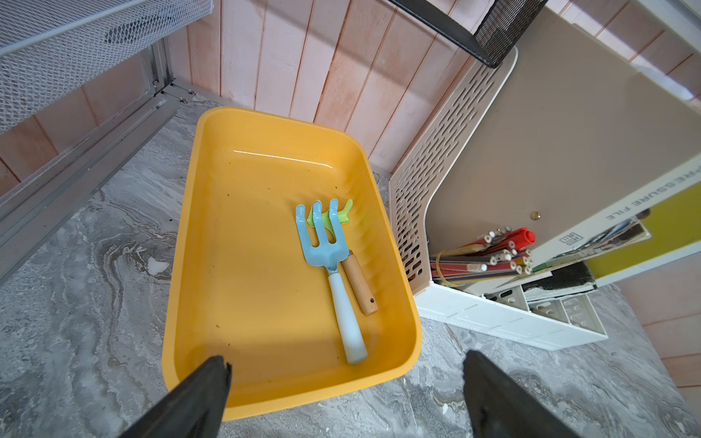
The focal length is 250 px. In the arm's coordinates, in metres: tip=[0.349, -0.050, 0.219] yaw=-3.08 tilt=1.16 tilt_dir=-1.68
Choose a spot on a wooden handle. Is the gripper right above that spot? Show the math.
Wooden handle: pixel (361, 288)
Where the gripper would land: (282, 395)
Error right in the image ≈ 0.096 m
Error up in the image ≈ 0.119 m
Image right, in the arm's axes = (cos(yaw), sin(yaw)) = (cos(-3.08), sin(-3.08)) = (-0.998, -0.062)
Image up, in the arm's axes = (-sin(yaw), cos(yaw)) = (0.062, -0.998)
Move = error right * image right + error up * image up = 0.096 * (-0.998, -0.062) + 0.119 * (0.062, -0.998) = (-0.088, -0.125) m
New position = tip + move = (0.349, -0.050) + (-0.088, -0.125) = (0.261, -0.175) m
Length of the move = sqrt((-0.088)^2 + (-0.125)^2) = 0.153 m
Lined up (within 0.02 m)? 0.153 >= 0.02, so no
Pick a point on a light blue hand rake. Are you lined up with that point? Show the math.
Light blue hand rake: pixel (325, 256)
Where the gripper would land: (282, 395)
Error right in the image ≈ 0.044 m
Error up in the image ≈ 0.158 m
Image right, in the arm's axes = (cos(yaw), sin(yaw)) = (cos(-3.08), sin(-3.08)) = (-0.998, -0.062)
Image up, in the arm's axes = (-sin(yaw), cos(yaw)) = (0.062, -0.998)
Move = error right * image right + error up * image up = 0.044 * (-0.998, -0.062) + 0.158 * (0.062, -0.998) = (-0.034, -0.160) m
New position = tip + move = (0.349, -0.050) + (-0.034, -0.160) = (0.315, -0.210) m
Length of the move = sqrt((-0.034)^2 + (-0.160)^2) = 0.164 m
Lined up (within 0.02 m)? 0.164 >= 0.02, so no
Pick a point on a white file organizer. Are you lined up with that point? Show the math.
White file organizer: pixel (505, 318)
Where the gripper would land: (282, 395)
Error right in the image ≈ 0.292 m
Error up in the image ≈ 0.091 m
Image right, in the arm's axes = (cos(yaw), sin(yaw)) = (cos(-3.08), sin(-3.08)) = (-0.998, -0.062)
Image up, in the arm's axes = (-sin(yaw), cos(yaw)) = (0.062, -0.998)
Move = error right * image right + error up * image up = 0.292 * (-0.998, -0.062) + 0.091 * (0.062, -0.998) = (-0.286, -0.109) m
New position = tip + move = (0.349, -0.050) + (-0.286, -0.109) = (0.063, -0.159) m
Length of the move = sqrt((-0.286)^2 + (-0.109)^2) = 0.306 m
Lined up (within 0.02 m)? 0.306 >= 0.02, so no
